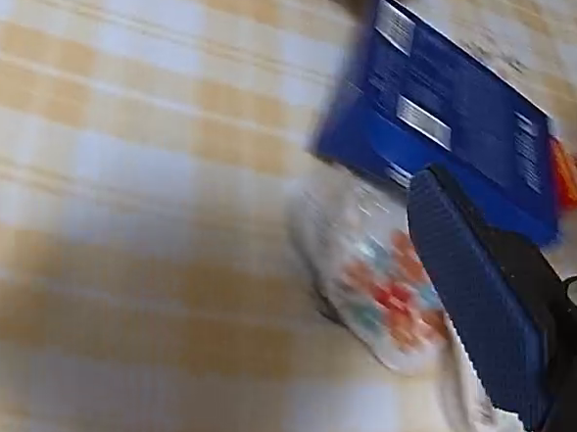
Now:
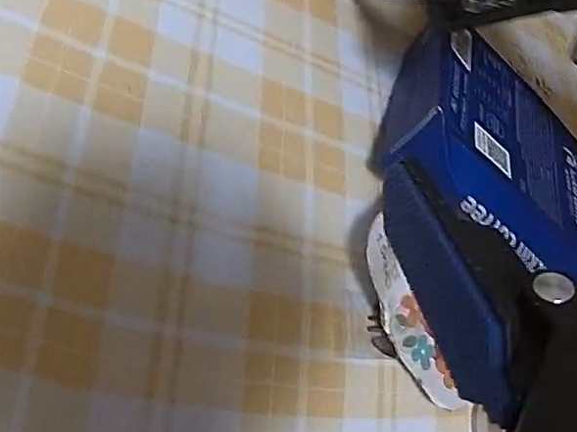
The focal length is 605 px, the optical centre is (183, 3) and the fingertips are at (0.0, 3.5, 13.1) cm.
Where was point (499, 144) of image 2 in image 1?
[434, 117]
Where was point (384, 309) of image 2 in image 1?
[324, 277]
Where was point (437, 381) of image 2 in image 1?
[389, 346]
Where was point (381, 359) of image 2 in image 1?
[327, 324]
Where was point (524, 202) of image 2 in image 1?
[465, 170]
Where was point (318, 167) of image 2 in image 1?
[256, 152]
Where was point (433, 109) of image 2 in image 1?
[356, 89]
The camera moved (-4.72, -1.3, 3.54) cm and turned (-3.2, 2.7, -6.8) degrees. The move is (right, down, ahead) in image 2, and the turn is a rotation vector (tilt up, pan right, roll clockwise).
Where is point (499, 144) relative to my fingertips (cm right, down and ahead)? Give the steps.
In image 1: (434, 117)
Lens distortion: too large to triangulate
Depth ~ 26.3 cm
Right of the camera ~ 15.6 cm
Down from the camera ~ 6.9 cm
Offset = (right, down, depth) - fingertips = (15.6, 6.9, 26.3) - (0.0, 3.5, 13.1) = (15.6, 3.4, 13.2) cm
Would the fingertips close on that exact spot? no
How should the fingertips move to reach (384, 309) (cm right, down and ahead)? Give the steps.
In image 1: (324, 277)
Lens distortion: too large to triangulate
Depth ~ 22.4 cm
Right of the camera ~ 8.6 cm
Down from the camera ~ 13.0 cm
Offset = (right, down, depth) - fingertips = (8.6, 13.0, 22.4) - (0.0, 3.5, 13.1) = (8.6, 9.5, 9.3) cm
Would the fingertips close on that exact spot? no
